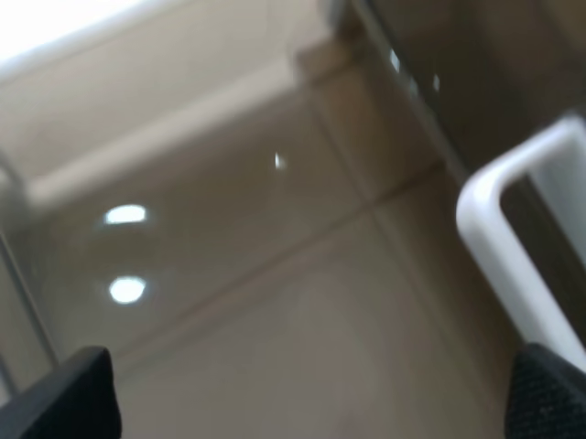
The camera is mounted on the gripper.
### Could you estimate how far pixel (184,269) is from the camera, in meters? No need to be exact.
Estimated at 0.25 m.

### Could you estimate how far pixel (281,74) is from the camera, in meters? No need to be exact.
Estimated at 0.26 m.

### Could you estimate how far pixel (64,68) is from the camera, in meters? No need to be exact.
Estimated at 0.25 m.

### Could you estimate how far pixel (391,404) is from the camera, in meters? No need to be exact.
Estimated at 0.25 m.

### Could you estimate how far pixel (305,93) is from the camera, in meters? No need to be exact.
Estimated at 0.26 m.

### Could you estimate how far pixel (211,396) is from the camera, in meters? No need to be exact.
Estimated at 0.24 m.

